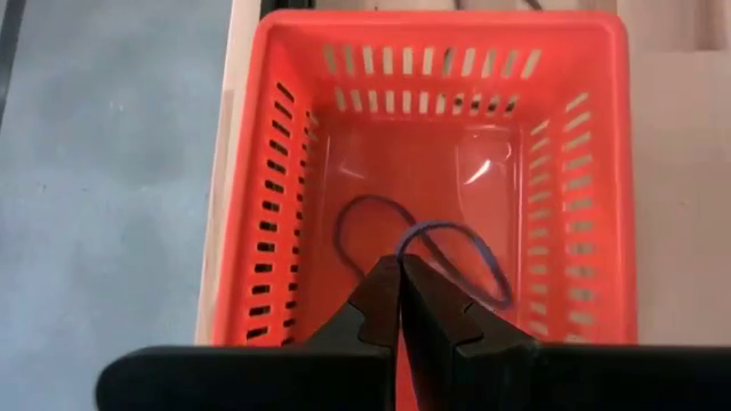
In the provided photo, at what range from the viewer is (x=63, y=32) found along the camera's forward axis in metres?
1.241

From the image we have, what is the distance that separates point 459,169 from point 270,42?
89 millimetres

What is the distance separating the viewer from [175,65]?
116.9 centimetres

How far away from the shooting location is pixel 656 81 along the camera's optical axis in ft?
0.514

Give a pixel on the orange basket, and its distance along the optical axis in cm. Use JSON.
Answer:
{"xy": [594, 171], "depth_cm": 10.9}

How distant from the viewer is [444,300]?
0.245 ft

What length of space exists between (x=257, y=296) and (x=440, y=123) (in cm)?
10.2

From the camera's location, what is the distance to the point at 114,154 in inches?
45.16

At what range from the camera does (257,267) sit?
0.408ft

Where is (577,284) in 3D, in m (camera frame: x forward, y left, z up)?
(0.114, -0.065, -0.024)

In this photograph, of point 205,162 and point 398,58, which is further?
point 205,162

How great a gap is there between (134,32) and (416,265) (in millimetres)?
1482

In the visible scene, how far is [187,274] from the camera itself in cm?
106.2

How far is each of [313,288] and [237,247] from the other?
0.051 meters

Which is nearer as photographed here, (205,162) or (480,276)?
(480,276)

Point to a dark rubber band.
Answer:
[440,254]

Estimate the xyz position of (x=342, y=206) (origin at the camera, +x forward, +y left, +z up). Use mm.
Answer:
(159, 11, 1)

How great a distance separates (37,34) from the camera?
125.3 cm

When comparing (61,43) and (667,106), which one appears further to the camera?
(61,43)
